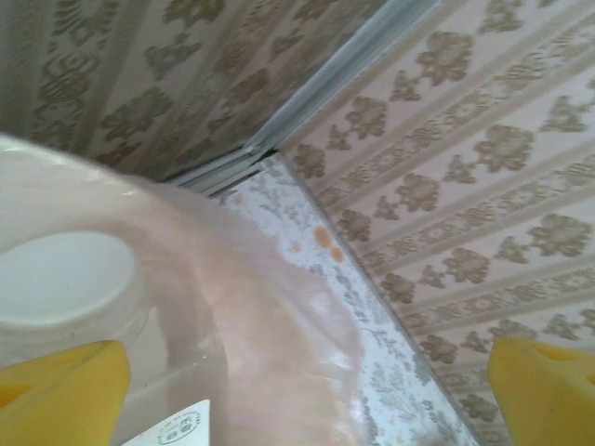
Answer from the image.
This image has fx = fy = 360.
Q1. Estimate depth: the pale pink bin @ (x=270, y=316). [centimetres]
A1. about 13.9 cm

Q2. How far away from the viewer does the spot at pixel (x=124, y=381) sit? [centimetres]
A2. about 9.3 cm

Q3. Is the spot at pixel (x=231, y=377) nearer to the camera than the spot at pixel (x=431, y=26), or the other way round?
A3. the spot at pixel (x=231, y=377)

